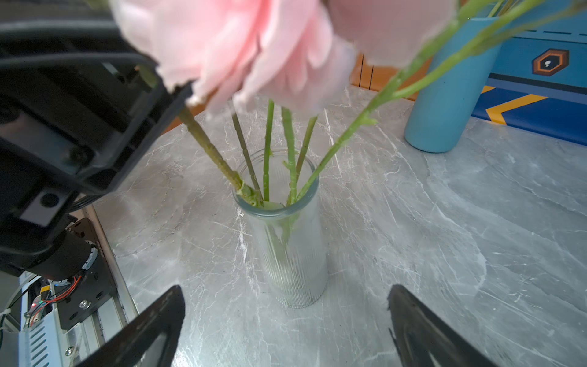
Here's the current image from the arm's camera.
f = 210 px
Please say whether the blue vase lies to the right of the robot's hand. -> yes
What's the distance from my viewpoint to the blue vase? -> 13.9 inches
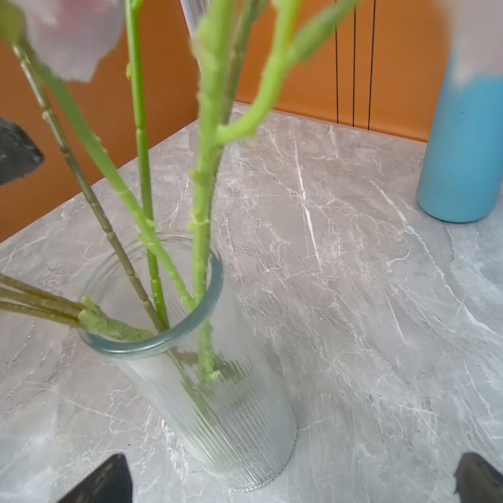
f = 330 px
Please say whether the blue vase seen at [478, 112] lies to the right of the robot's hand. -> yes
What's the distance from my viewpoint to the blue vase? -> 13.2 inches
